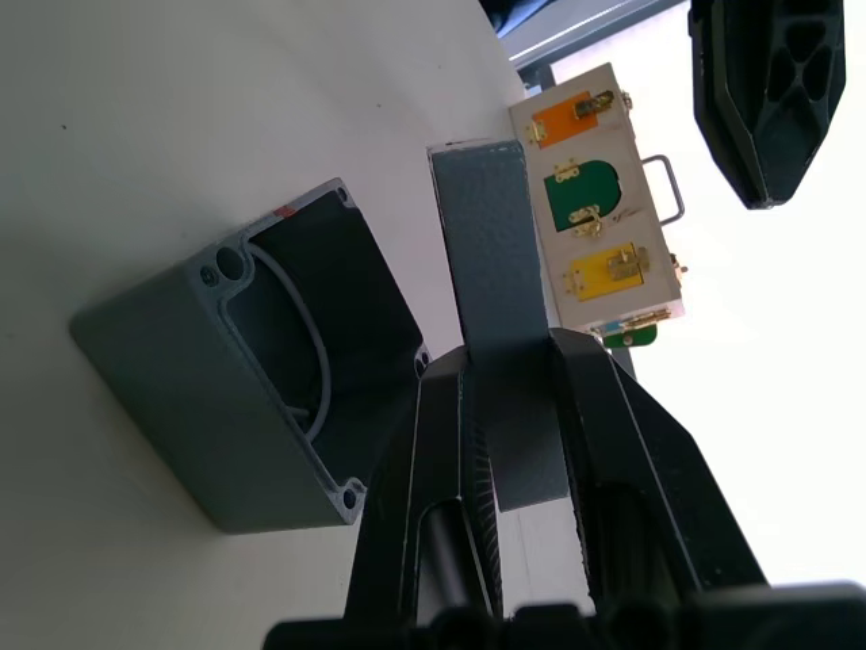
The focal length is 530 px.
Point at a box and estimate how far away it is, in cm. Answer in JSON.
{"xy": [259, 394], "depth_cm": 10.8}
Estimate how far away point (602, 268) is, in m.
0.559
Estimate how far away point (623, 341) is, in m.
0.653
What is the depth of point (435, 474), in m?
0.066
